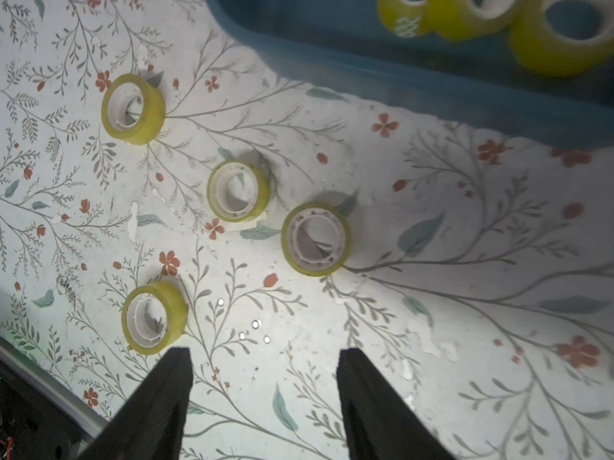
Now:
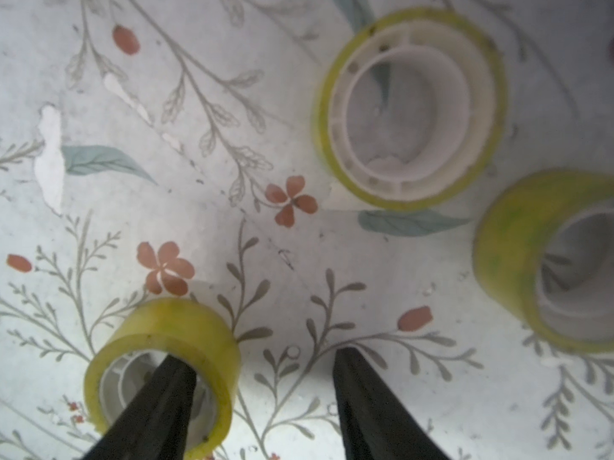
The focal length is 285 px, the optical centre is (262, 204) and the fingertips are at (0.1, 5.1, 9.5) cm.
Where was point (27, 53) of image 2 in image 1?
[130, 184]
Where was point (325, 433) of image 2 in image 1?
[240, 352]
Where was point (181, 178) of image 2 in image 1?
[175, 223]
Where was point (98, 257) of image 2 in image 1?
[145, 260]
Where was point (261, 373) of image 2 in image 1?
[207, 315]
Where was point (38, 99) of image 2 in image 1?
[131, 200]
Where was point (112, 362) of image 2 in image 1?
[130, 303]
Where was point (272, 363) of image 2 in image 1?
[212, 309]
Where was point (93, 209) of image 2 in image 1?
[145, 239]
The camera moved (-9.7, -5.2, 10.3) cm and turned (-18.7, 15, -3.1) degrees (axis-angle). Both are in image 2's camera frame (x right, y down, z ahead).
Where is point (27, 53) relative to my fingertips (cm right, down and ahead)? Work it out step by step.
Match in image 1: (130, 184)
Lens distortion: small
Corrected for the turn = (130, 184) rotated by (18.7, -15, 3.1) degrees = (8, 58)
Shift in x = 8 − 27 = -19 px
Pixels from centre = 8 − 262 = -254 px
Depth = (focal length × move right − pixels from centre × move ahead) ÷ shift = (285 × (-9.7) − (-254) × 10.3) ÷ (-19) = (-2764.5 − (-2616.2)) ÷ (-19) = -148.3 ÷ (-19) = 7.8 cm
Right of the camera ≈ -6.5 cm
Down from the camera ≈ -3.9 cm
From the fingertips = (right, down, depth) − fingertips = (-6.5, -3.9, 7.8) − (0.1, 5.1, 9.5) = (-6.6, -9.0, -1.7) cm
Between the fingers? no
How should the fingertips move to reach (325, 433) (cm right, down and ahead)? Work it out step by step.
Match in image 1: (240, 352)
Lens distortion: small
Corrected for the turn = (240, 352) rotated by (18.7, -15, 3.1) degrees = (162, 249)
Shift in y = 249 − 433 = -184 px
Pixels from centre = 249 − 204 = 45 px
Depth = (focal length × move down − pixels from centre × move ahead) ÷ shift = (285 × (-5.2) − 45 × 10.3) ÷ (-184) = (-1482 − 463.5) ÷ (-184) = -1945.5 ÷ (-184) = 10.6 cm
Right of the camera ≈ 2.3 cm
Down from the camera ≈ 8.0 cm
From the fingertips = (right, down, depth) − fingertips = (2.3, 8.0, 10.6) − (0.1, 5.1, 9.5) = (2.2, 2.9, 1.1) cm
Between the fingers? no
